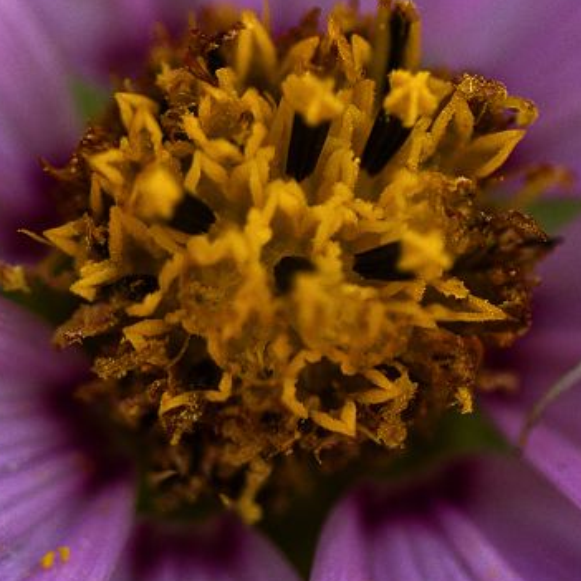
- sensor-to-yellow flower core distance (millimetres): 61
- camera-to-surface at (361, 267) distance (millimetres): 62
- the surface at (366, 528) range from camera (millimetres): 63
